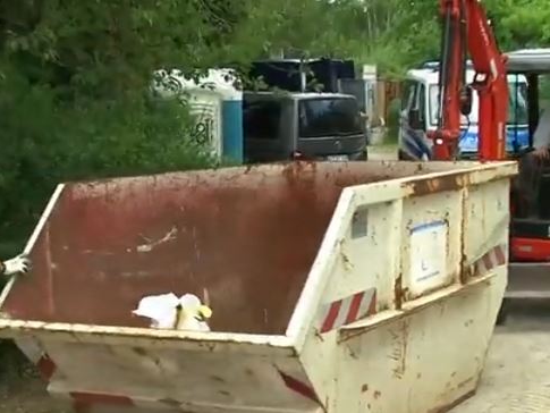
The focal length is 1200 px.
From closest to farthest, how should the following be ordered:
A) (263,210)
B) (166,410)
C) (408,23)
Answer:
(166,410), (263,210), (408,23)

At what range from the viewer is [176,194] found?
732 cm

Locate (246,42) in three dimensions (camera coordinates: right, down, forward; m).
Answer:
(-0.24, -1.38, 10.12)

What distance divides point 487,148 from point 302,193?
296cm

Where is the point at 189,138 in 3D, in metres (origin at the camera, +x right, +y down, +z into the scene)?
(-0.74, -0.59, 10.47)

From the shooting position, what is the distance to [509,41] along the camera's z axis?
83.5 ft

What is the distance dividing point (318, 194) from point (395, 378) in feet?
5.53

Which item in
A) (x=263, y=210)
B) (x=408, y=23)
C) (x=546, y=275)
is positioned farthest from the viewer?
(x=408, y=23)

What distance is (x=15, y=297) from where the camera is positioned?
20.5ft

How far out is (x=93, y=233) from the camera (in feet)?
22.2

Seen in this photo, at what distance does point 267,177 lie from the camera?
7.83 metres

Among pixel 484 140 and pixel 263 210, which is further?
pixel 484 140

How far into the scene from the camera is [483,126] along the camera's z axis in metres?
10.2

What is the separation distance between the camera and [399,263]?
21.5 ft

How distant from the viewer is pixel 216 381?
585 centimetres

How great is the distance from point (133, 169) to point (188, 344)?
3.67 meters

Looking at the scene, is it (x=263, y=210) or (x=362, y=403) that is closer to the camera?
(x=362, y=403)

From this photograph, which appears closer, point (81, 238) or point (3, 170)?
point (81, 238)

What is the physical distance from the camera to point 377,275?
20.7ft

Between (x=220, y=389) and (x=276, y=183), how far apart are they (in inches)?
87.9

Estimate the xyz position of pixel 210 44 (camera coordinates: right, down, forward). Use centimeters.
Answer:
(-53, -132, 979)

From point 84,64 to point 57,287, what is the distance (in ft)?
8.35

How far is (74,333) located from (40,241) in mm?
798
